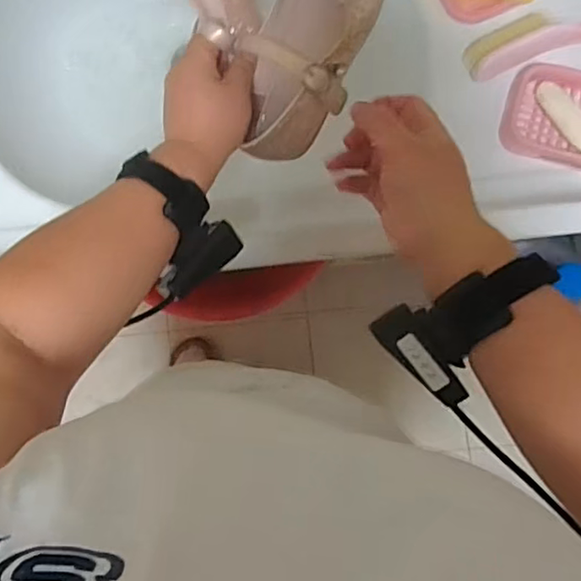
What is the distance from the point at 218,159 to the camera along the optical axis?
1.397ft

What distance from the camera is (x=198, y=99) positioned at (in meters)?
0.412

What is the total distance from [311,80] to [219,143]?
84 mm

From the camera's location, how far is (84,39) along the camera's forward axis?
61.2cm

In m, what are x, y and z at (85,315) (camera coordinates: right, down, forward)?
(-0.118, 0.012, 0.323)

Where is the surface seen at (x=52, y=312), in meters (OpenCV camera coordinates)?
(-0.131, 0.010, 0.309)

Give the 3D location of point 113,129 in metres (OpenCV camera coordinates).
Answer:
(-0.213, -0.193, 0.659)

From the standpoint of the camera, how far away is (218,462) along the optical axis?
0.793 feet

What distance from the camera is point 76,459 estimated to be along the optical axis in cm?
22.9

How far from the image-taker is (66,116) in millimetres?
616

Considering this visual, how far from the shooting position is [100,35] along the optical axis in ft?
2.046

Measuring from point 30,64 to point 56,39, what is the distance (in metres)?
0.043

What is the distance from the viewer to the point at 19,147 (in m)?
0.579

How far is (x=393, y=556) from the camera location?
0.747 ft

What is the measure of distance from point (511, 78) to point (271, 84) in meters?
0.269
